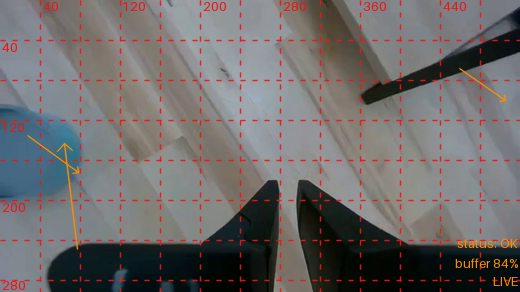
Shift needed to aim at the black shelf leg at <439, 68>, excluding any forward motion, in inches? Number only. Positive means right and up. (4, 2)
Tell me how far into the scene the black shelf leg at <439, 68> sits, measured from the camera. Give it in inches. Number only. 6
